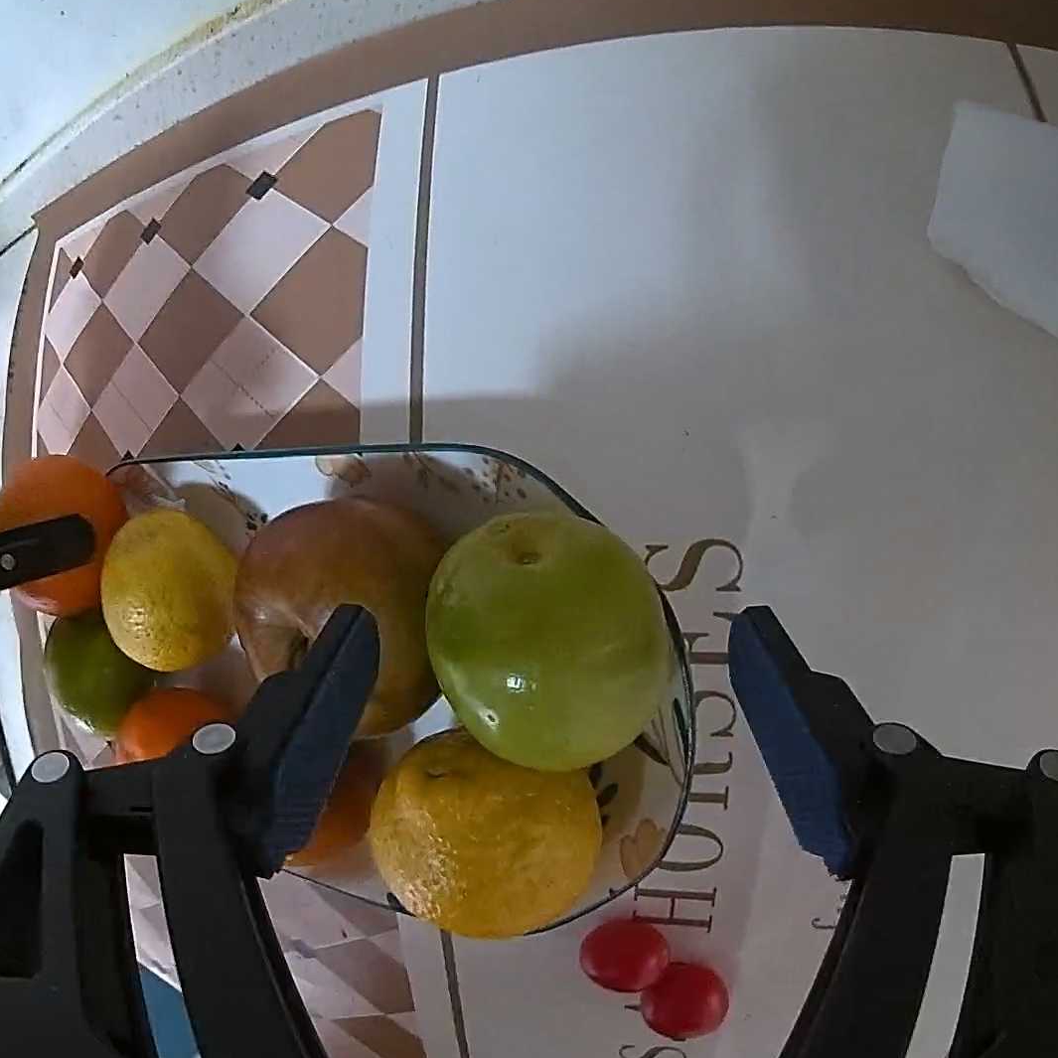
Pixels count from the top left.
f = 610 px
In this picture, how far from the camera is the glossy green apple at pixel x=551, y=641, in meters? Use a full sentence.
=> In this image, the depth of the glossy green apple at pixel x=551, y=641 is roughly 0.115 m.
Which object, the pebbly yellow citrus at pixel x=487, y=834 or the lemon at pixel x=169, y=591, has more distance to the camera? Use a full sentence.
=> In terms of distance to the camera, between the pebbly yellow citrus at pixel x=487, y=834 and the lemon at pixel x=169, y=591 the larger belongs to the lemon.
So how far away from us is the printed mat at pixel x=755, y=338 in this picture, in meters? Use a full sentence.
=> The camera is separated from the printed mat at pixel x=755, y=338 by 0.168 m.
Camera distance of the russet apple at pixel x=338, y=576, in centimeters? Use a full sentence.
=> From the viewpoint of this photo, the russet apple at pixel x=338, y=576 is 13.2 cm away.
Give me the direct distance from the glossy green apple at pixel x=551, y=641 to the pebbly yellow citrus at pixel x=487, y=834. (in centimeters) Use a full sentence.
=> Going straight from the glossy green apple at pixel x=551, y=641 to the pebbly yellow citrus at pixel x=487, y=834 covers 5.4 cm.
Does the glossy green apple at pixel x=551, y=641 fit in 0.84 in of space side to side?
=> no
